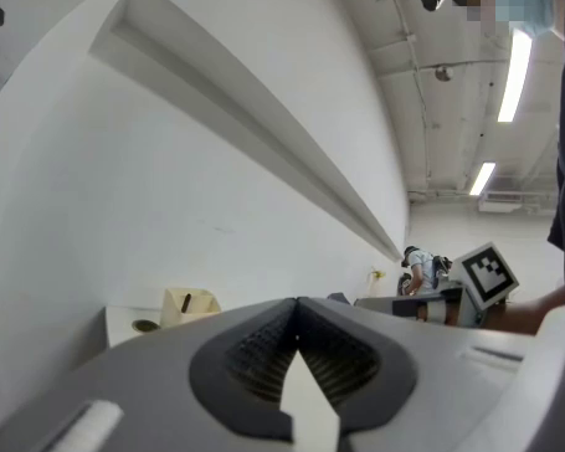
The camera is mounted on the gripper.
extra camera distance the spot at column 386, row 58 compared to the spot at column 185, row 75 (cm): 96.1
